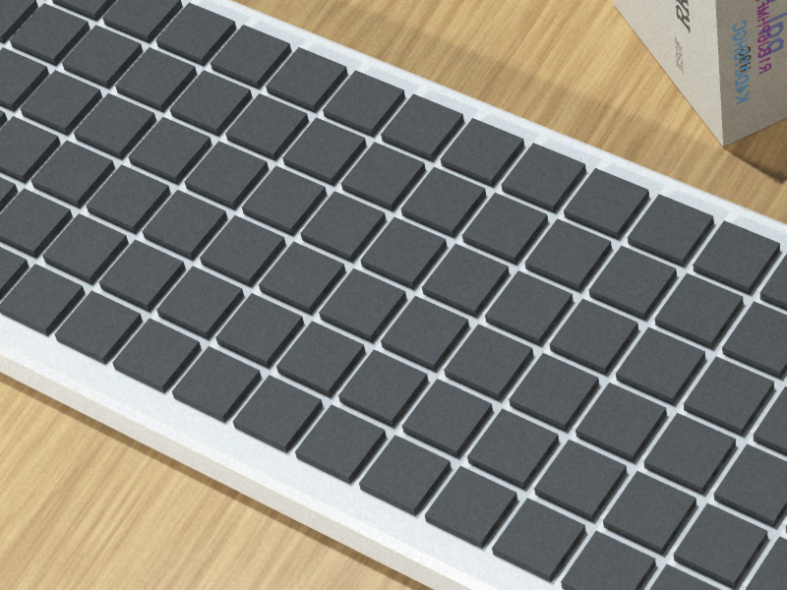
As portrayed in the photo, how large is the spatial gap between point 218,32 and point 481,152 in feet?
0.292

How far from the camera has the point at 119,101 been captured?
2.365 ft

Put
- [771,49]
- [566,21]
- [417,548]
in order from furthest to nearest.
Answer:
1. [566,21]
2. [771,49]
3. [417,548]

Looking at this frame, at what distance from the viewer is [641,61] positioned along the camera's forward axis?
28.62 inches

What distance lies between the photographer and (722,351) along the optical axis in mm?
645

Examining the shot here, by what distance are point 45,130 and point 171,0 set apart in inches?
2.12

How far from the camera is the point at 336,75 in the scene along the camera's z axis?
0.716 meters

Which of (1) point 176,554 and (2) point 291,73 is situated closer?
(1) point 176,554

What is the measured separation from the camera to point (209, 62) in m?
0.729

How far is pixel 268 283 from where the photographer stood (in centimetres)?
67.5

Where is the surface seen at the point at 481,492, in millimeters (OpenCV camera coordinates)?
(21, 47, 628)

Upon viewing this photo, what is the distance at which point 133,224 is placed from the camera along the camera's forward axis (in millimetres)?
693

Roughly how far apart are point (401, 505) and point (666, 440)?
0.065 metres

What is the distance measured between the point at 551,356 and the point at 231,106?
12.4 centimetres

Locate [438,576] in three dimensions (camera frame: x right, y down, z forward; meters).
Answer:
(0.011, 0.067, 0.623)

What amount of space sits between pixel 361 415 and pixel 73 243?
0.319 feet

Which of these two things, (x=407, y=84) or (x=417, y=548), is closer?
(x=417, y=548)

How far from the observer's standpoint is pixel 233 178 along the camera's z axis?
0.698 meters

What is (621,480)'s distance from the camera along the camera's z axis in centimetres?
62.8

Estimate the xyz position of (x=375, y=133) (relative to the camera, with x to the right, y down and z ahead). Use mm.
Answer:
(-5, -43, 705)

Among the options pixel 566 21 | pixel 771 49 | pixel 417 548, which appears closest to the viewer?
pixel 417 548

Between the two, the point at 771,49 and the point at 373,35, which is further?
the point at 373,35

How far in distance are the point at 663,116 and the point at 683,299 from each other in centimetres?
7.7
